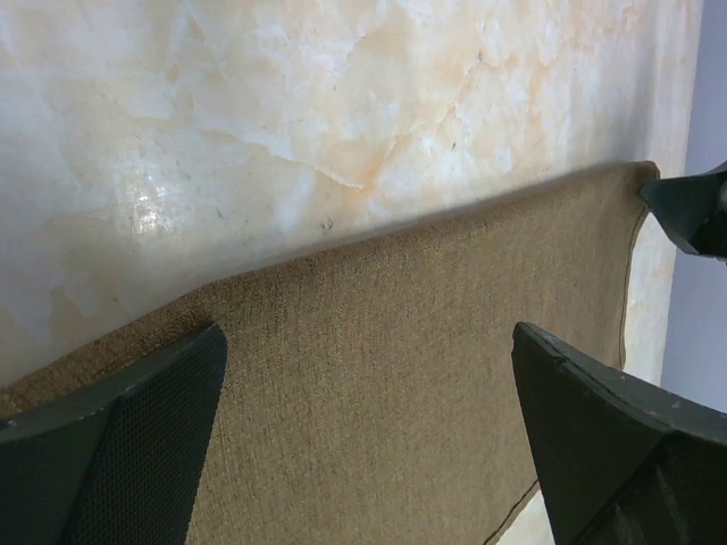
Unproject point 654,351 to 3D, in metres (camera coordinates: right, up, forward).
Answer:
(0.359, -0.097, 0.595)

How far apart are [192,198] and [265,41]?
5.5 cm

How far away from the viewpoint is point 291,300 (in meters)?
0.172

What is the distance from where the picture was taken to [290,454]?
0.604 feet

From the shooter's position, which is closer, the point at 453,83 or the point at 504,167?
the point at 453,83

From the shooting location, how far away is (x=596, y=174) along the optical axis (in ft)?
1.194

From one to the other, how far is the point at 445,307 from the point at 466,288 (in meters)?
0.018

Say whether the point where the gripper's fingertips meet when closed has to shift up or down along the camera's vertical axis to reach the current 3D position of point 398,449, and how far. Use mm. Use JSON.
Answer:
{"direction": "down", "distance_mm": 66}

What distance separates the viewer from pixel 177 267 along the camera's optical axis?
146mm

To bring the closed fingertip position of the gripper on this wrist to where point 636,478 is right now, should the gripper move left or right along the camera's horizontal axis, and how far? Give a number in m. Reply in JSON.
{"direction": "right", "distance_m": 0.043}

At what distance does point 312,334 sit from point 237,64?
95mm

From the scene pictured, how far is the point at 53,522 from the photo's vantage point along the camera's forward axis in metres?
0.068

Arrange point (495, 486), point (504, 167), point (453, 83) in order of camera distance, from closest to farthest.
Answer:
point (453, 83), point (504, 167), point (495, 486)

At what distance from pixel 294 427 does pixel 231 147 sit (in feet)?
0.338

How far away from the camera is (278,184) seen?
16.6 centimetres

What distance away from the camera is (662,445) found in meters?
0.072

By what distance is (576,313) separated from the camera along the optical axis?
37.6cm

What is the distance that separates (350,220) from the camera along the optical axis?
0.193 meters

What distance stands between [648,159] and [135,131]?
0.462 metres

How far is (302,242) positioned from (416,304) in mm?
71

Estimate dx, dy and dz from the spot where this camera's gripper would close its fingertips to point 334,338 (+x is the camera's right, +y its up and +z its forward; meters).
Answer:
(-0.013, -0.006, 0.042)

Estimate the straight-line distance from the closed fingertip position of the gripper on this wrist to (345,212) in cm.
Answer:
6.0

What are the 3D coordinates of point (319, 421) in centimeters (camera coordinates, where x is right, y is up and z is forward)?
(-1.7, -5.9, 19.3)

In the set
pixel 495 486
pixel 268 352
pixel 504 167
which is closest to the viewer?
pixel 268 352

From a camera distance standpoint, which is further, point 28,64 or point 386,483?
point 386,483

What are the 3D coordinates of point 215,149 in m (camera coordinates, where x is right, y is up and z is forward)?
(-0.045, 0.037, 0.148)

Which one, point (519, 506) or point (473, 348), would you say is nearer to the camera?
point (473, 348)
